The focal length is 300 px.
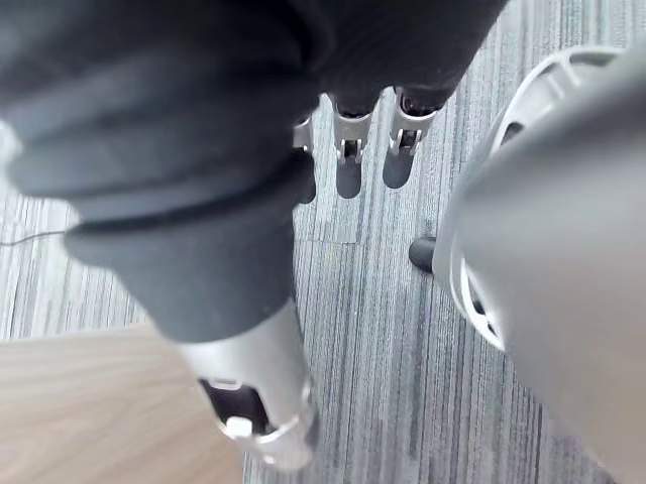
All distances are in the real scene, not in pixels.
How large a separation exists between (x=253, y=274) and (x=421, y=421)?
611mm

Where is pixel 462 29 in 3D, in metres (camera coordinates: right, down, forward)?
(0.030, -0.044, 0.060)

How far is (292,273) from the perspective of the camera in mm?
73

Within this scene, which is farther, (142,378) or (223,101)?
(142,378)

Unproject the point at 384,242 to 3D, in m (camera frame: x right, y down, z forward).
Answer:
(0.140, -0.023, 0.610)

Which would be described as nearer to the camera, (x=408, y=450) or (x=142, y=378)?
(x=142, y=378)

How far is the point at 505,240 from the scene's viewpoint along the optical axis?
135mm

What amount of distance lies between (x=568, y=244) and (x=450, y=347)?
49.5 cm

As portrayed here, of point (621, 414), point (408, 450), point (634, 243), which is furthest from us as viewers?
point (408, 450)

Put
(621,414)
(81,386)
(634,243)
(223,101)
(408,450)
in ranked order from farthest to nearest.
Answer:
(408,450) → (81,386) → (621,414) → (634,243) → (223,101)

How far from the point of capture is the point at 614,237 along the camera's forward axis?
97 mm

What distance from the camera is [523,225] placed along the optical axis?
0.411 ft

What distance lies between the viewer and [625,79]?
9.7 centimetres

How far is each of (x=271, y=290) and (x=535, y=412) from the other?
0.614 meters

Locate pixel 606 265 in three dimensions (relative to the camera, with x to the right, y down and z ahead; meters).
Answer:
(0.096, 0.004, 0.099)

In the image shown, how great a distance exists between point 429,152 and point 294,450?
60.7cm

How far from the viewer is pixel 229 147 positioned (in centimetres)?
4.2

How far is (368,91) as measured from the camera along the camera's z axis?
82 millimetres

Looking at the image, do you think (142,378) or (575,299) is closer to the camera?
(575,299)

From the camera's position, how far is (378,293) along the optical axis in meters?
0.604

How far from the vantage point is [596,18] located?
0.517 m

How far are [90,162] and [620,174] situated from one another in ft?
0.454

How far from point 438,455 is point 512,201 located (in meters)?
0.572
